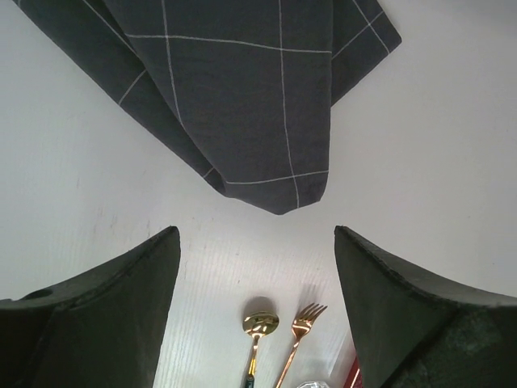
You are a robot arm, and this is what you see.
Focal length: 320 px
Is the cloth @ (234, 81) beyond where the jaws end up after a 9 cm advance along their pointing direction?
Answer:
yes
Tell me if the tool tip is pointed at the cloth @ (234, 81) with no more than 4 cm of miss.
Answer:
yes
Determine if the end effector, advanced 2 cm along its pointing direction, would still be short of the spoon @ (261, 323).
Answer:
yes
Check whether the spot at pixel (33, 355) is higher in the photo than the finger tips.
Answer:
no
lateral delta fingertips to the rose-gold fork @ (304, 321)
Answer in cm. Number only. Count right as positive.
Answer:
5.2
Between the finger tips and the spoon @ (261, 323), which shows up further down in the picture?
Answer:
the spoon @ (261, 323)
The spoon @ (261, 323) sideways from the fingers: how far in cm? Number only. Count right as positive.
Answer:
0.3
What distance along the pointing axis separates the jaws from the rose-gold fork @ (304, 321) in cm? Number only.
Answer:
3.8
